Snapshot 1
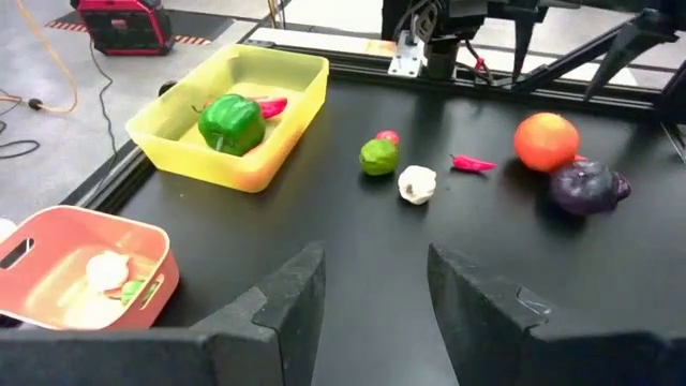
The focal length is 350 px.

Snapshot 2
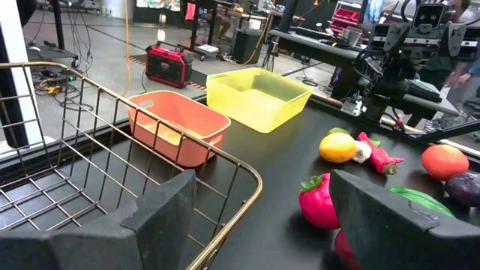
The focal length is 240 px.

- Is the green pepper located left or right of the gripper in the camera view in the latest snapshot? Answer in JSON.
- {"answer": "right"}
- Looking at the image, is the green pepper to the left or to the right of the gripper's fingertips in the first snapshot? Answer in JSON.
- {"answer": "left"}
